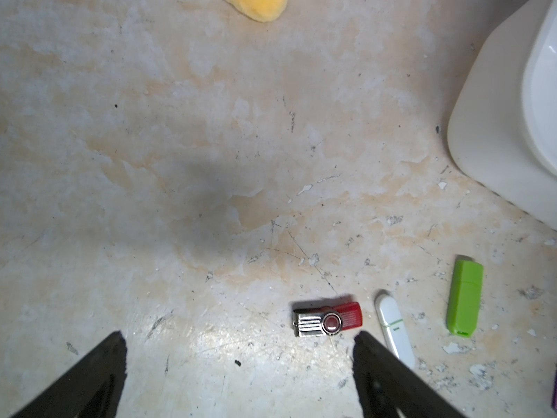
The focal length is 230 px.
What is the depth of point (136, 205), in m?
0.19
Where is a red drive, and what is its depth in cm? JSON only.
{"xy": [325, 321], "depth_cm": 18.1}
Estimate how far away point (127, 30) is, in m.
0.20
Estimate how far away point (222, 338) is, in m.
0.19
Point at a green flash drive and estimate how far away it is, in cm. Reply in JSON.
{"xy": [467, 279], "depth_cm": 19.1}
